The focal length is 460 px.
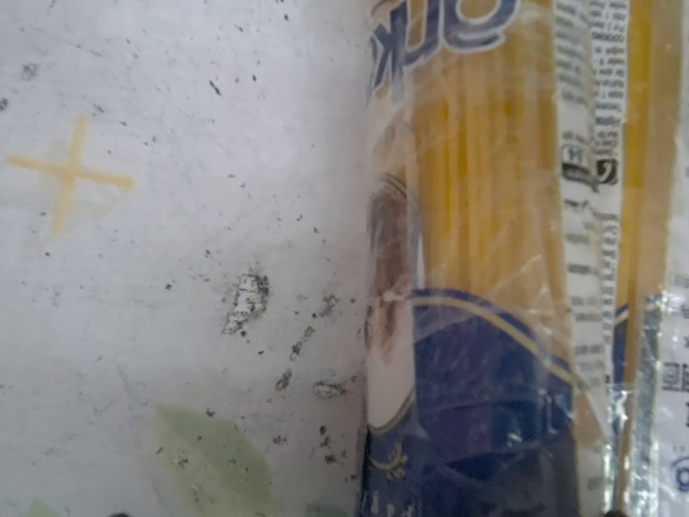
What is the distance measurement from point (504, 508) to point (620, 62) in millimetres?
109

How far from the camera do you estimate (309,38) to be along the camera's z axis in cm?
14.9

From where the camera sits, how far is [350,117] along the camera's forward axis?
0.147 m

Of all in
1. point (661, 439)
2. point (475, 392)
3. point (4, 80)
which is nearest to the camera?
point (475, 392)

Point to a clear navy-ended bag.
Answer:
(482, 310)

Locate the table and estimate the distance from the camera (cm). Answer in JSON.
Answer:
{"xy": [8, 310], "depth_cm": 13.1}

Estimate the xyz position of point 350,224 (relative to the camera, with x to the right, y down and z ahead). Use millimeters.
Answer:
(2, -9, 144)

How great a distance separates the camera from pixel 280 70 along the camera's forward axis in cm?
14.7

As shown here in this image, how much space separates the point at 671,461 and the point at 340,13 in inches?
6.00

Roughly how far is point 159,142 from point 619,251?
0.428 feet

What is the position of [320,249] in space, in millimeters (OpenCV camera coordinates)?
(-7, -2, 142)

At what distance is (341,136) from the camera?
146mm

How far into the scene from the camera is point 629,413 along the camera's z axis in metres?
0.114

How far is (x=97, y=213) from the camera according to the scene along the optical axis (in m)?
0.137

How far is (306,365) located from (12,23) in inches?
4.87

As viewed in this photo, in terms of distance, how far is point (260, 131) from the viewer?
0.144 meters

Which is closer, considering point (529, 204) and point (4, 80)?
point (529, 204)

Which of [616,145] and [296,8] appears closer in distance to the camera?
[616,145]

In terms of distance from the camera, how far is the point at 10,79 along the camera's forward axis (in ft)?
0.454
